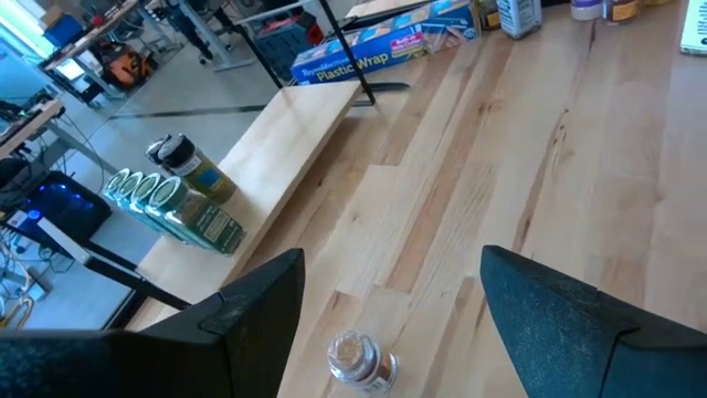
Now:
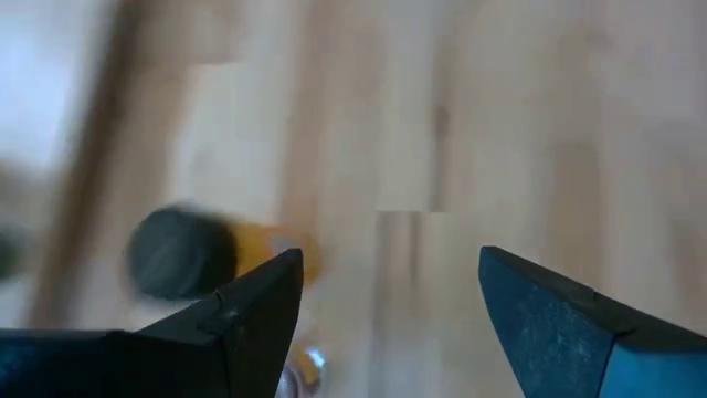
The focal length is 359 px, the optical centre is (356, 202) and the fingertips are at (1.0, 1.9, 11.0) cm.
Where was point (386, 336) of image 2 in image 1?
[444, 365]
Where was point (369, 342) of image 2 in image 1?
[431, 365]
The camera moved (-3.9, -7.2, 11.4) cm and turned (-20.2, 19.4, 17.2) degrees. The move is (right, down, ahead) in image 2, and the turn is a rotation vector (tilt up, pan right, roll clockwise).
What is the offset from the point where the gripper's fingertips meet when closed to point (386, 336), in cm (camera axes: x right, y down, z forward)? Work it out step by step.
In image 1: (444, 365)
Lens distortion: small
Corrected for the turn = (444, 365) rotated by (20.2, -19.4, -17.2) degrees = (340, 214)
Shift in y = 214 - 336 = -122 px
Pixels from centre = 214 - 202 = 12 px
Depth = (focal length × move down - pixels from centre × move ahead) / shift = (359 × (-7.2) - 12 × 11.4) / (-122) = (-2584.8 - 136.8) / (-122) = -2721.6 / (-122) = 22.3 cm
Right of the camera = (x - centre x) × depth / focal length = (386 - 356) × 22.3 / 359 = 1.9 cm
Down from the camera = (y - centre y) × depth / focal length = (336 - 202) × 22.3 / 359 = 8.3 cm
From the fingertips = (right, down, depth) - fingertips = (1.9, 8.3, 22.3) - (1.0, 1.9, 11.0) = (0.9, 6.4, 11.3) cm
Between the fingers? no
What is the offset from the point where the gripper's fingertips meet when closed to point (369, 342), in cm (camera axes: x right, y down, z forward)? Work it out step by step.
In image 1: (431, 365)
Lens distortion: small
Corrected for the turn = (431, 365) rotated by (20.2, -19.4, -17.2) degrees = (330, 218)
Shift in y = 218 - 342 = -124 px
Pixels from centre = 218 - 202 = 16 px
Depth = (focal length × move down - pixels from centre × move ahead) / shift = (359 × (-7.2) - 16 × 11.4) / (-124) = (-2584.8 - 182.4) / (-124) = -2767.2 / (-124) = 22.3 cm
Right of the camera = (x - centre x) × depth / focal length = (369 - 356) × 22.3 / 359 = 0.8 cm
Down from the camera = (y - centre y) × depth / focal length = (342 - 202) × 22.3 / 359 = 8.7 cm
From the fingertips = (right, down, depth) - fingertips = (0.8, 8.7, 22.3) - (1.0, 1.9, 11.0) = (-0.2, 6.8, 11.3) cm
Between the fingers? no
